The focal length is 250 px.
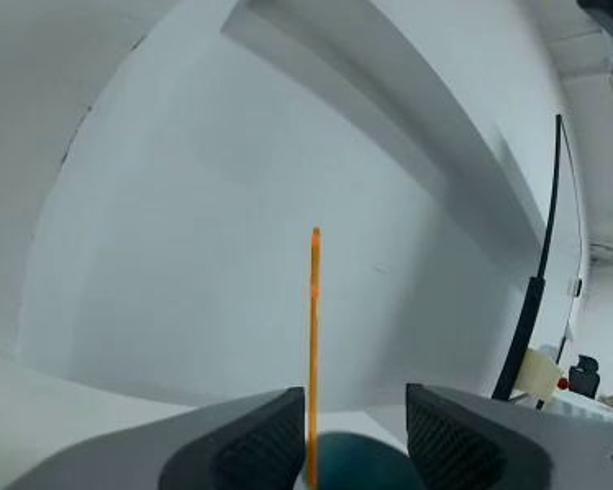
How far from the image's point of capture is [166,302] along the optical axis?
0.408 metres

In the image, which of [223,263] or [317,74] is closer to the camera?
[223,263]

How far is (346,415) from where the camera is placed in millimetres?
367

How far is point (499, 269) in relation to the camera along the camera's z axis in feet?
3.099

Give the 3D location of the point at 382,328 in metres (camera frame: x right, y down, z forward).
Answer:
(0.205, 0.230, 0.628)

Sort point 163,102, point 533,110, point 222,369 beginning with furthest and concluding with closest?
point 533,110, point 222,369, point 163,102

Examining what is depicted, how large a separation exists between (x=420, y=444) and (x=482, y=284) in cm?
107.9

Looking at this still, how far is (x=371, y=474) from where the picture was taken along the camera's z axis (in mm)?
113

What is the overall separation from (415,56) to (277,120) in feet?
1.072

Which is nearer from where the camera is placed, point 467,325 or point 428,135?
point 428,135

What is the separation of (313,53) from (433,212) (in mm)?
540

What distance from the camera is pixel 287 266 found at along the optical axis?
1.651ft

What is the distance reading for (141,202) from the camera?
15.22 inches

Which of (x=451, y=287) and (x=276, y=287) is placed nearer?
(x=276, y=287)

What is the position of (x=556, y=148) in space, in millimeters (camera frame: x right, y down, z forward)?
(713, -316, 487)

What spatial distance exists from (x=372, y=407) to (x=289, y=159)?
71.6cm

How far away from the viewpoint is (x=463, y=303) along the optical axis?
810 millimetres

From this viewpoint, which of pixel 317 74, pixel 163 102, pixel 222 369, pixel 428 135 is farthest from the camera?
pixel 428 135

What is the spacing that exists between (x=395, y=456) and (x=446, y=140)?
2.517 ft

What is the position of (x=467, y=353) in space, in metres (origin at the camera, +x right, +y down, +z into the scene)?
(0.699, 0.474, 0.872)

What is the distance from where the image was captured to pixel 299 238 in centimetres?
51.1

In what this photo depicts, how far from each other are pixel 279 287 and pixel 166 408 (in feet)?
0.958

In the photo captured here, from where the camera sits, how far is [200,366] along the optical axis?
0.434 metres
